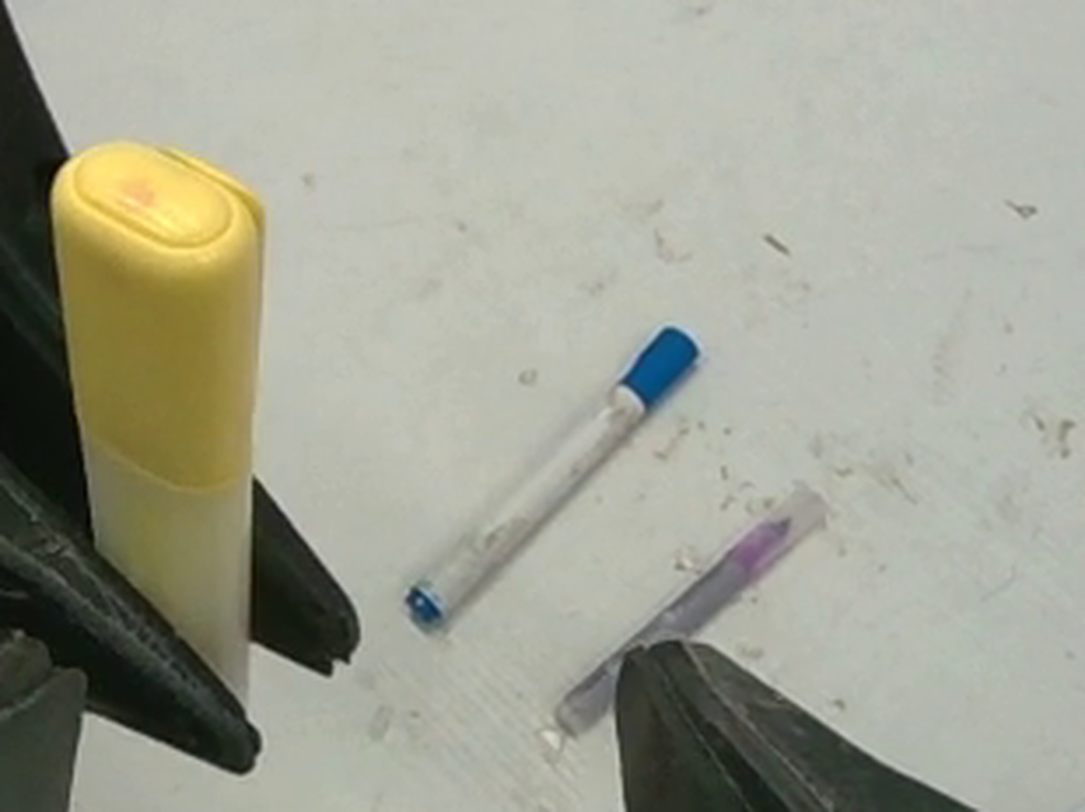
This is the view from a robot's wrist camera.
Give your best guess for how wide the yellow marker at 155,218 is. Measure in centimeters. The physical width of the yellow marker at 155,218 comes out to 2.1 centimeters.
Need the closer of the yellow marker at 155,218 and the purple pen at 764,544 to the camera. Comparing how far the yellow marker at 155,218 and the purple pen at 764,544 are from the camera, the nearer is the yellow marker.
I need the actual distance from the yellow marker at 155,218 to the purple pen at 764,544, not the on-screen one. Measure in centimeters. The actual distance between the yellow marker at 155,218 and the purple pen at 764,544 is close to 41.0 centimeters.
